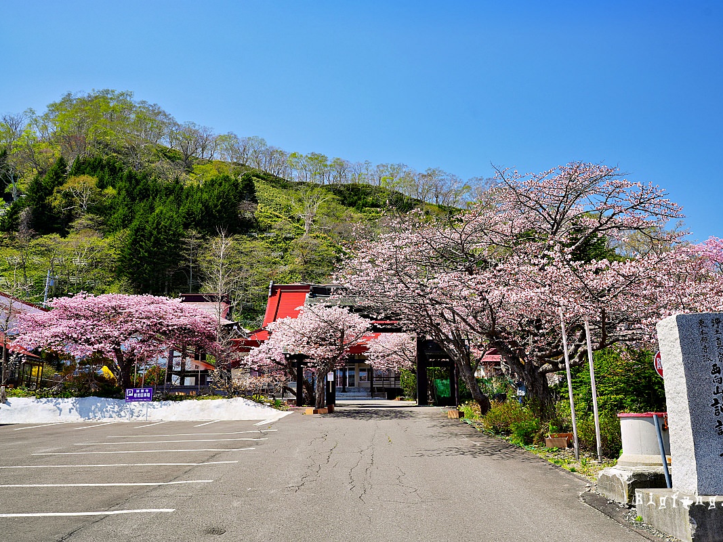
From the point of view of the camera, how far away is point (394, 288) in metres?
14.3

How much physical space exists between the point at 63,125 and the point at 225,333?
214 ft

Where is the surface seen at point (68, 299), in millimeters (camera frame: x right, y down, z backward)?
(-13975, 1345, -23880)

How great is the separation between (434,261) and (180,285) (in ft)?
131

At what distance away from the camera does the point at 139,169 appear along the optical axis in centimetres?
6956

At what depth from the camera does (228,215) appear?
181ft

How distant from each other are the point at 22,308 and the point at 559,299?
30.3 meters

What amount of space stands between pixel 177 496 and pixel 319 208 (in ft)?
184

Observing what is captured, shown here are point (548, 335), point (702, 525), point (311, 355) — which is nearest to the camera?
point (702, 525)

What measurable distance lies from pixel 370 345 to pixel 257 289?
18184mm

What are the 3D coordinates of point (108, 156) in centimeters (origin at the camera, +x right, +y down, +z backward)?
(-3502, -1593, -6913)

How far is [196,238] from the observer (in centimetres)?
4907

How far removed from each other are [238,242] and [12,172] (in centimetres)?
3864

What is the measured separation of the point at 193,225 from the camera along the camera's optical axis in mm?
51762

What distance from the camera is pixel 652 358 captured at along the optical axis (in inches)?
401

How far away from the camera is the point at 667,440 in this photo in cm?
707

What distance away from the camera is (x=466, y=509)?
6.12m

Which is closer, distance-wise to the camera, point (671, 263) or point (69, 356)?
point (671, 263)

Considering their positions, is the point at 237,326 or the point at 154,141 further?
the point at 154,141

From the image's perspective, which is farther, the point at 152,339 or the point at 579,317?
the point at 152,339

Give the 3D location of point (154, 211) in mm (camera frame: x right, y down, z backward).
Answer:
(-21649, -6290, -52117)

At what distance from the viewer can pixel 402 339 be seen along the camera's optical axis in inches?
1153

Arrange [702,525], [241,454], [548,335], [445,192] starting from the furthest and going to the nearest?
1. [445,192]
2. [548,335]
3. [241,454]
4. [702,525]
